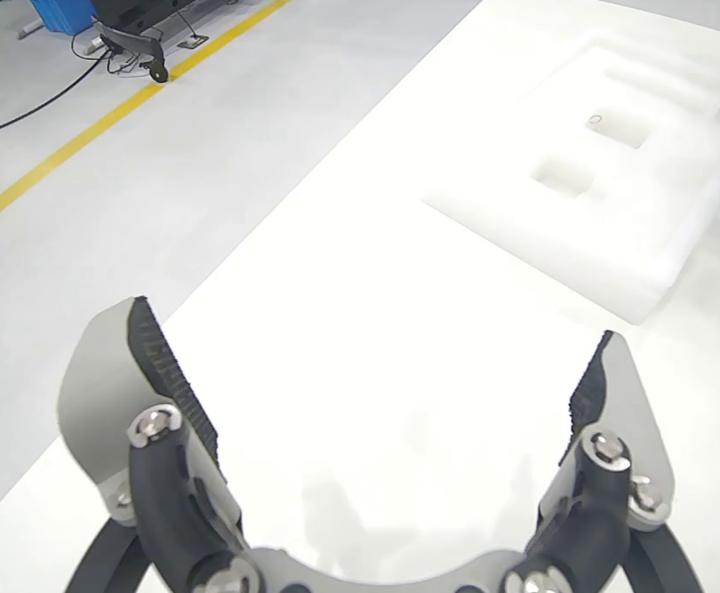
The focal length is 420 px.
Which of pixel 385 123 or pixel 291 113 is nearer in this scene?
pixel 385 123

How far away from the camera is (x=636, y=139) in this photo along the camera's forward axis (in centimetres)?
33.7

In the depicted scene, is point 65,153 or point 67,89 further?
point 67,89

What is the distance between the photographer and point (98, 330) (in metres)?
0.100

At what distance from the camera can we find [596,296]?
29.0 centimetres

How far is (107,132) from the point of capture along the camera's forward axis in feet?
5.432

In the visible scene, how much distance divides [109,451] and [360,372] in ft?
0.629

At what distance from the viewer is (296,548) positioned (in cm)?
21.3

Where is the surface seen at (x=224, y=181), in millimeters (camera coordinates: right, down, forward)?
(-441, -374, 1389)

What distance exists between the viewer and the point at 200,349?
0.957ft

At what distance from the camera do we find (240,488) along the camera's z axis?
0.234 metres

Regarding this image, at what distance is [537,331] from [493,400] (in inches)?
2.43

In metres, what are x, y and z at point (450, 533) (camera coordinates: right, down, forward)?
(0.048, 0.126, 0.211)

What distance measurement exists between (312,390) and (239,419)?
4.8 cm

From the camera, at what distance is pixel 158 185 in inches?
55.70

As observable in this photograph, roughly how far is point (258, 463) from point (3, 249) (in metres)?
1.541

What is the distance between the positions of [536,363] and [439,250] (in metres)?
0.115

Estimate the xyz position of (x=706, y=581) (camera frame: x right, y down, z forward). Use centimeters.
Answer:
(17.9, 14.7, 18.5)

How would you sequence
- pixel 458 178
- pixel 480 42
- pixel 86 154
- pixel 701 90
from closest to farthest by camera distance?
1. pixel 458 178
2. pixel 701 90
3. pixel 480 42
4. pixel 86 154

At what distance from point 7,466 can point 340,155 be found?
3.376ft

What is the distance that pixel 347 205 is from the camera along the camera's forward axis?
363mm

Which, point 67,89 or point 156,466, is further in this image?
point 67,89

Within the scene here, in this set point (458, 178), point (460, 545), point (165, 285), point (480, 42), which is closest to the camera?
point (460, 545)
